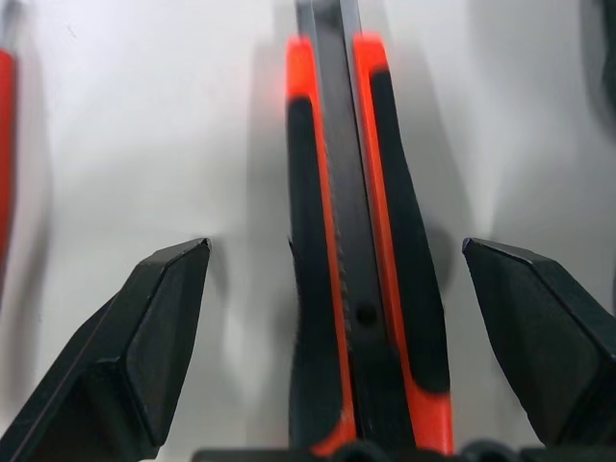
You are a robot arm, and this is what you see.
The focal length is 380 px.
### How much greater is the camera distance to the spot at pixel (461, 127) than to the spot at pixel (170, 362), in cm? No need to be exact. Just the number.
3

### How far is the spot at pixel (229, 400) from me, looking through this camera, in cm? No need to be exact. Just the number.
10

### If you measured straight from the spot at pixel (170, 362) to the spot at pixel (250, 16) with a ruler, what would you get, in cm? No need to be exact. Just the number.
11

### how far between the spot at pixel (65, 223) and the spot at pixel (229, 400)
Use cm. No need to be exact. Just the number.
7

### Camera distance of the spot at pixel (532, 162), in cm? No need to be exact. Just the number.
11

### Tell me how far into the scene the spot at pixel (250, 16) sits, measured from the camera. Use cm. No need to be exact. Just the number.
12

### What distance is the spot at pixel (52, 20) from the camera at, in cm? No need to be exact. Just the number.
12

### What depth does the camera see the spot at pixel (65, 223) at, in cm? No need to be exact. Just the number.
11

